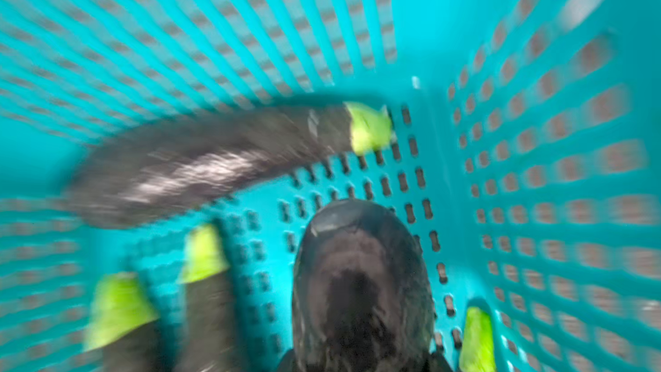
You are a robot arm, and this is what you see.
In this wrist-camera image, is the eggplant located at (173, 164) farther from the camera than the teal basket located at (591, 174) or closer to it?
farther
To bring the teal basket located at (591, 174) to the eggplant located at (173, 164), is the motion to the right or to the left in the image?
left
